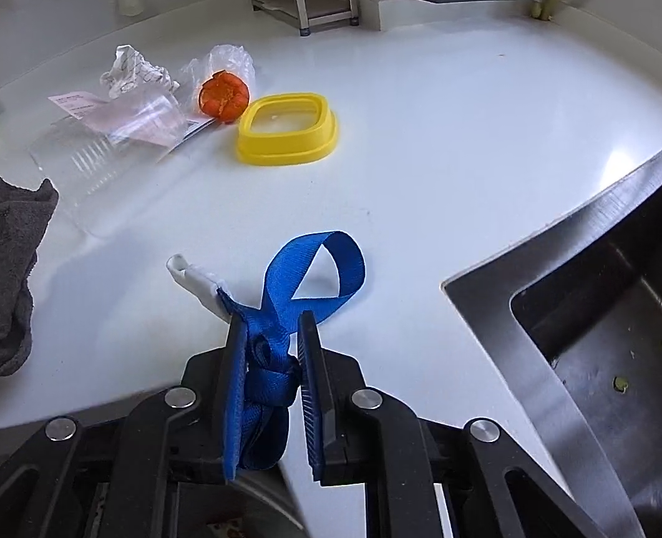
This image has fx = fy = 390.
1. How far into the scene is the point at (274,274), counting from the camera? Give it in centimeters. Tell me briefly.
In camera coordinates, the point at (274,274) has a depth of 14.6 centimeters.
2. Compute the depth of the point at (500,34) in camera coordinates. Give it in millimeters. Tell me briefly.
The z-distance from the camera to the point at (500,34) is 393 millimeters.
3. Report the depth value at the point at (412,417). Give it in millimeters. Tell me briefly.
Along the camera's viewing axis, the point at (412,417) is 78 millimeters out.
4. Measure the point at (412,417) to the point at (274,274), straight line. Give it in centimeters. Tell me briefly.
The real-world distance between the point at (412,417) and the point at (274,274) is approximately 8.4 centimeters.
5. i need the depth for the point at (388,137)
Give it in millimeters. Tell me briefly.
The z-distance from the camera to the point at (388,137) is 254 millimeters.
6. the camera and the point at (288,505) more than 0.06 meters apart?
yes
